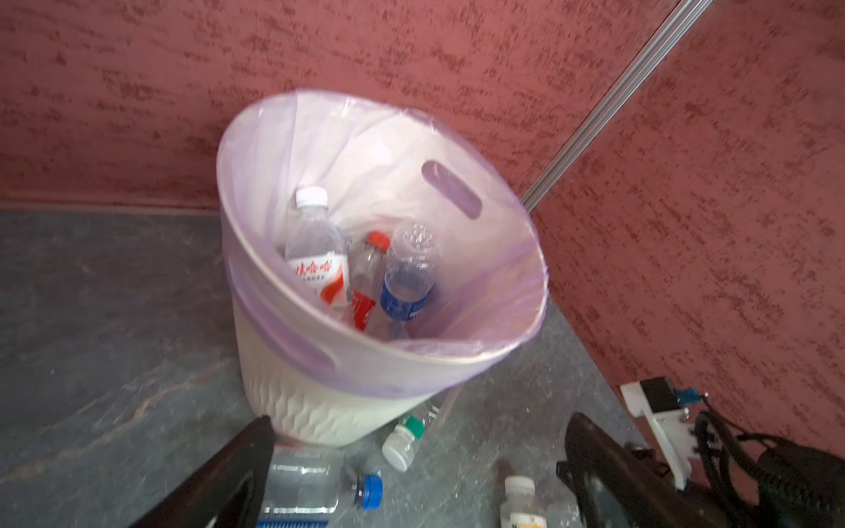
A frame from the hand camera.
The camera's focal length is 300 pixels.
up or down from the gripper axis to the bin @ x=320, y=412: Down
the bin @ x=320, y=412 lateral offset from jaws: Left: 7.8 centimetres
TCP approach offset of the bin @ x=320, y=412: 10.4 centimetres
